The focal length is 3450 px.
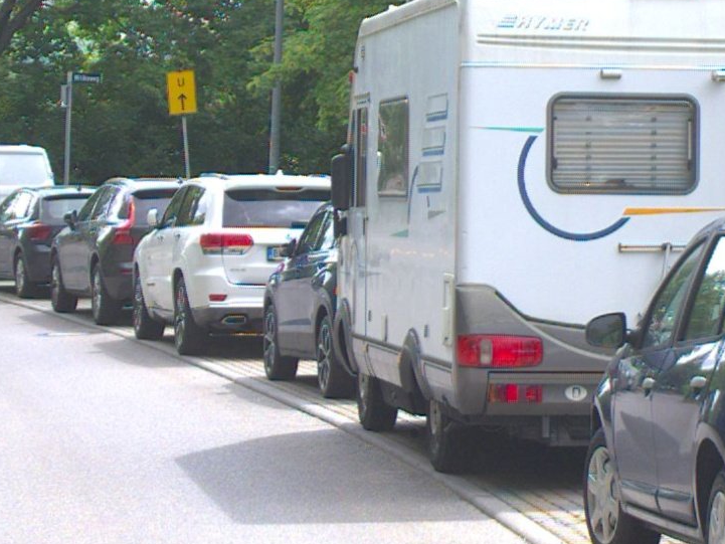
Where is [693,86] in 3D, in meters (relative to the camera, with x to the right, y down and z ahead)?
(1.74, -0.97, 18.21)

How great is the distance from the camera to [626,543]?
14910 millimetres

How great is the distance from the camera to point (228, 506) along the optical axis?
18425 millimetres

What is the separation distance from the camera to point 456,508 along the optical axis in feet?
60.1

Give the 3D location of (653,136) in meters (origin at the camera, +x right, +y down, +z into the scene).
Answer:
(1.54, -0.71, 18.25)

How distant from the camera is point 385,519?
17641mm

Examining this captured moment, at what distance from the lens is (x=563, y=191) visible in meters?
18.2

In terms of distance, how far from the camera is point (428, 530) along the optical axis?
17.1 metres

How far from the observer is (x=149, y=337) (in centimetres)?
3694

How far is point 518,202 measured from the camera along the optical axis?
59.5 feet

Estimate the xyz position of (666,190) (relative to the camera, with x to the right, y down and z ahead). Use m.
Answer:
(1.62, -0.43, 18.37)

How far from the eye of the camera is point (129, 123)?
78.5 meters
